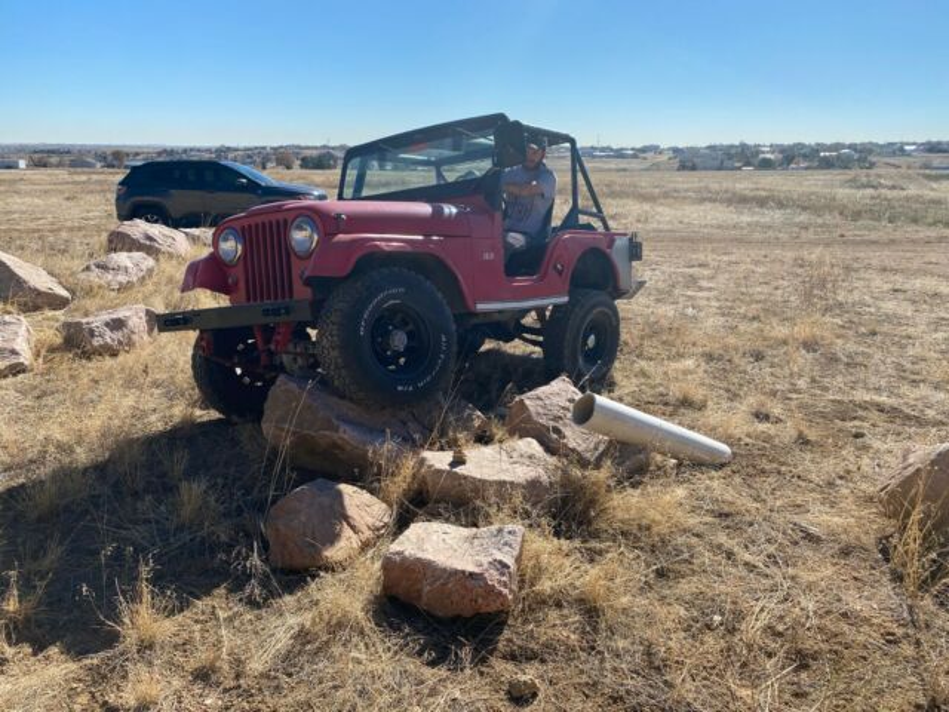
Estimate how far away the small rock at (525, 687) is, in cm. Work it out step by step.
Endpoints: (505, 691), (540, 691)
Actual size ≈ 13.0 cm
Apparent size = 540 - 505 = 35 px
Focal length ≈ 780 px
Distance from the camera = focal length · actual size / apparent size = 780 · 13.0 / 35 = 289.7 cm
